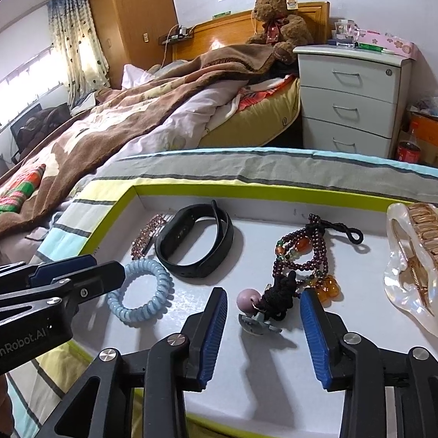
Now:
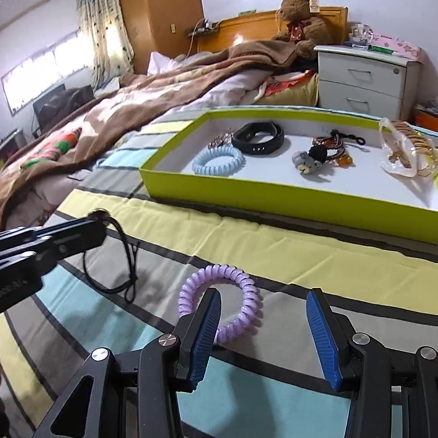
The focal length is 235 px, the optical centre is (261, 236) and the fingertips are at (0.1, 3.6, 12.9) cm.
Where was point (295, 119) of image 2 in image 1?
[252, 195]
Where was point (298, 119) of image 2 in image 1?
[256, 195]
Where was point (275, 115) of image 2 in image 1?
[223, 189]
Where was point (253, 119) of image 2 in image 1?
[191, 198]
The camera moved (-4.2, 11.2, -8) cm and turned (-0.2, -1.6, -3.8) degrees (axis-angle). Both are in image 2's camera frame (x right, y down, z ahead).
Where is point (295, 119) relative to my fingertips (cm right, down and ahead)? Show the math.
In image 1: (252, 195)
Lens distortion: too large to triangulate
Depth ≈ 26.0 cm
Right of the camera ≈ 4.1 cm
Down from the camera ≈ -14.2 cm
Offset = (right, down, depth) - fingertips = (4.1, -14.2, 26.0) - (0.1, 3.6, 12.9) = (4.0, -17.8, 13.1) cm
Would the fingertips close on that exact spot? no
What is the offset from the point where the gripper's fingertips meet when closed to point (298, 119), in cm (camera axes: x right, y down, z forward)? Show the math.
In image 1: (256, 195)
Lens distortion: too large to triangulate
Depth ≈ 25.9 cm
Right of the camera ≈ 4.4 cm
Down from the camera ≈ -14.3 cm
Offset = (right, down, depth) - fingertips = (4.4, -14.3, 25.9) - (0.1, 3.6, 12.9) = (4.3, -17.9, 13.0) cm
Would the fingertips close on that exact spot? no
